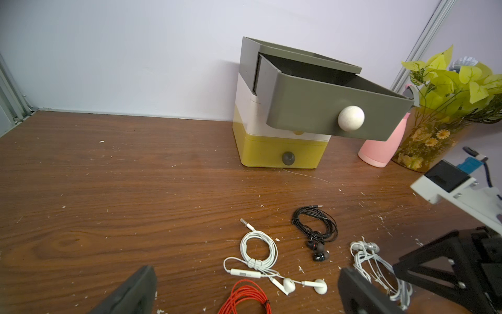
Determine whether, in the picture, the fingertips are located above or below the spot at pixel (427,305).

Above.

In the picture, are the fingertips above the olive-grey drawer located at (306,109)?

Nope.

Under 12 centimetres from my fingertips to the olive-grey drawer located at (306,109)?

Nope.

